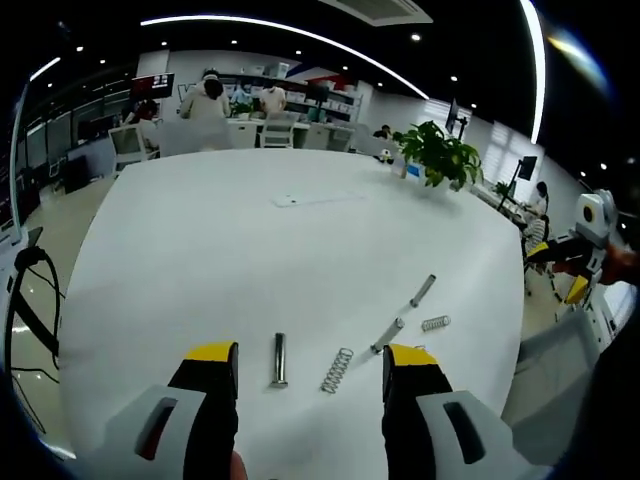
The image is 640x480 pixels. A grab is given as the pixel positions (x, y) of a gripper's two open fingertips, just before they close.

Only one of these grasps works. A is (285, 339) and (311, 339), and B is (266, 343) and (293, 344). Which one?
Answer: B

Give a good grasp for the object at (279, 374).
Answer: [[255, 355], [305, 359]]

